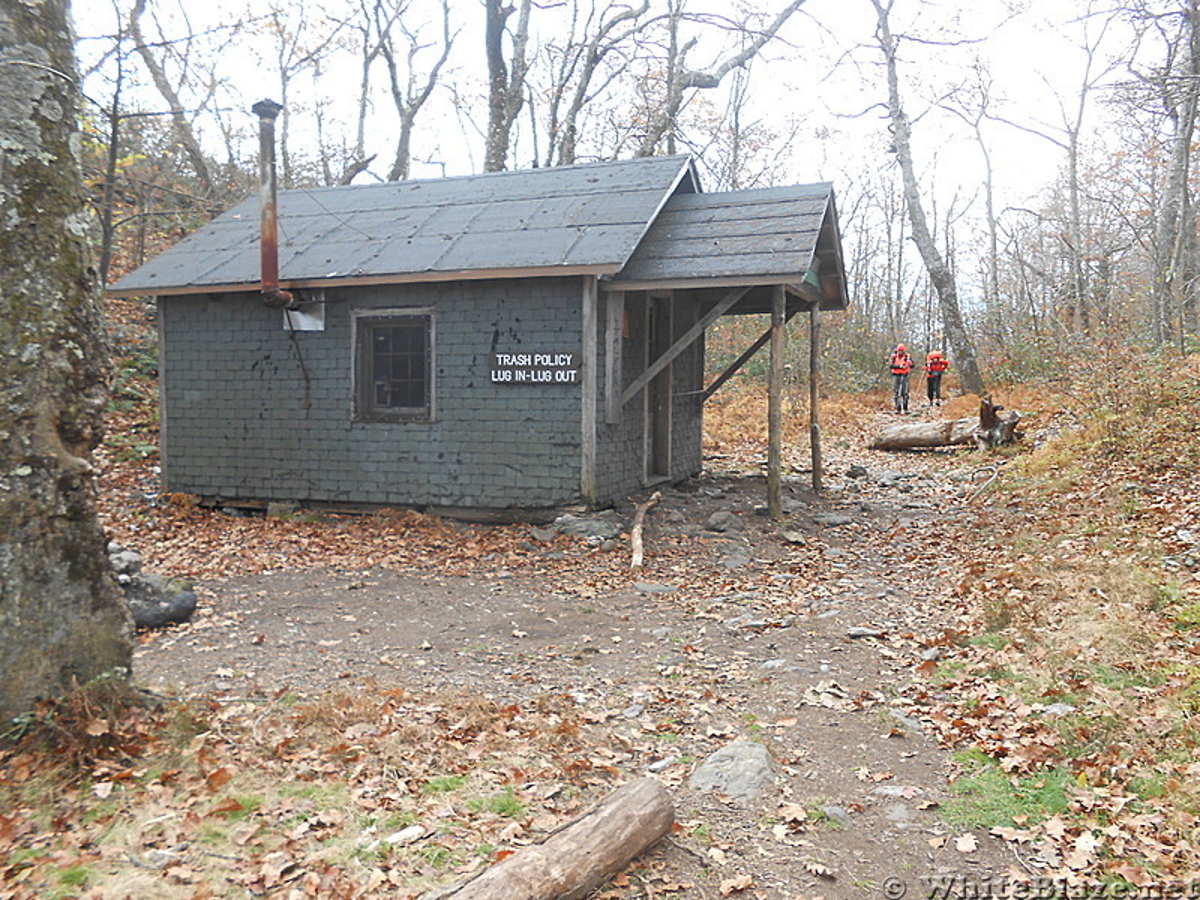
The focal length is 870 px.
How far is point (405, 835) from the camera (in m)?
3.795
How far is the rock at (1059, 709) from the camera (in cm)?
488.7
